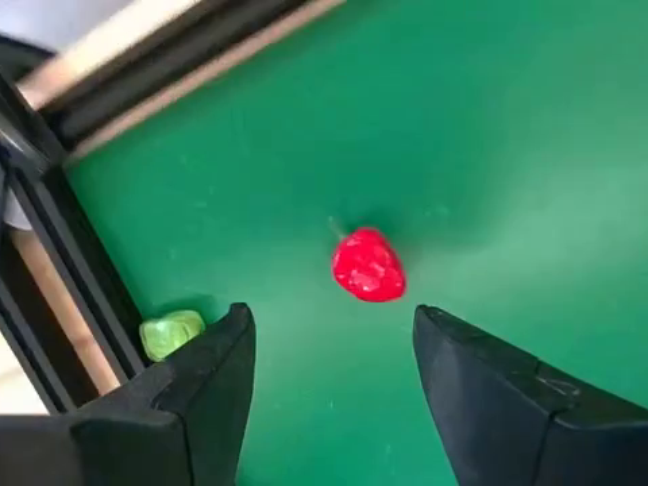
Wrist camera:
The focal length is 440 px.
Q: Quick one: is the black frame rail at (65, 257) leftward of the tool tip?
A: Yes
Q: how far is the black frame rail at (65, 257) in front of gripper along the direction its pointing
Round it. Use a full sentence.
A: Projected onto the approach axis, the distance from the fingertips to the black frame rail at (65, 257) comes to 0.12 meters.
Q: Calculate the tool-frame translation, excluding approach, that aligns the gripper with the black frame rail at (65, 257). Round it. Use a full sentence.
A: The sideways and vertical offset from the gripper's axis to the black frame rail at (65, 257) is 0.14 meters to the left and 0.03 meters down.
